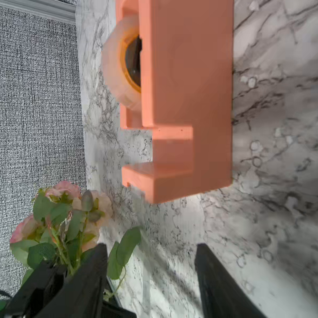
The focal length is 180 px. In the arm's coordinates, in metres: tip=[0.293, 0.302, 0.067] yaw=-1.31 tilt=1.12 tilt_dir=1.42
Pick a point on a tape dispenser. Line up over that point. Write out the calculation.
Tape dispenser: at (181, 110)
Going straight down, the gripper lands at: (227, 230)
Error right in the image: about 0.003 m
Error up in the image: about 0.073 m
Image right, in the arm's axes = (cos(yaw), sin(yaw)) = (cos(-1.31), sin(-1.31)) = (0.258, -0.966)
Image up, in the arm's axes = (-sin(yaw), cos(yaw)) = (0.966, 0.258)
Move = error right * image right + error up * image up = 0.003 * (0.258, -0.966) + 0.073 * (0.966, 0.258) = (0.071, 0.016) m
New position = tip + move = (0.293, 0.302) + (0.071, 0.016) = (0.364, 0.318) m
Distance to move = sqrt(0.071^2 + 0.016^2) = 0.073 m
Lined up to begin with (within 0.02 m)? 0.073 >= 0.02, so no
